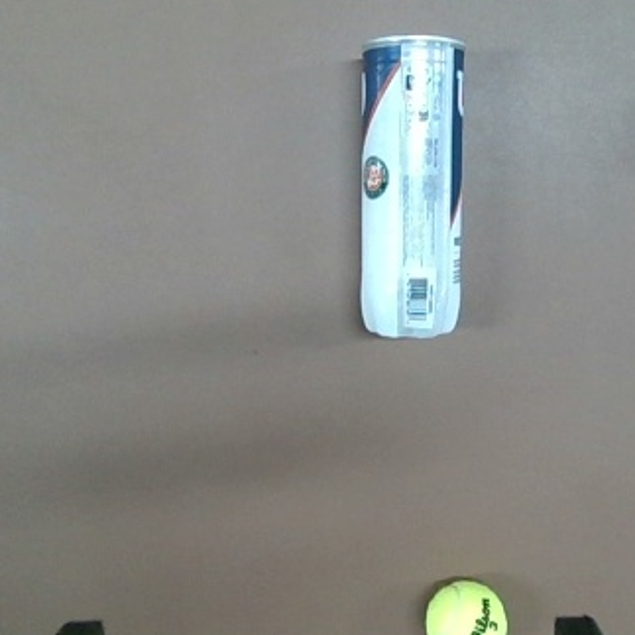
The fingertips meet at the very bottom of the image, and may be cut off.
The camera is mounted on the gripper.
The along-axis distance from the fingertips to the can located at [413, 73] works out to 36.9 centimetres.
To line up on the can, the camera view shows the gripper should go up.
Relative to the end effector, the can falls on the right.
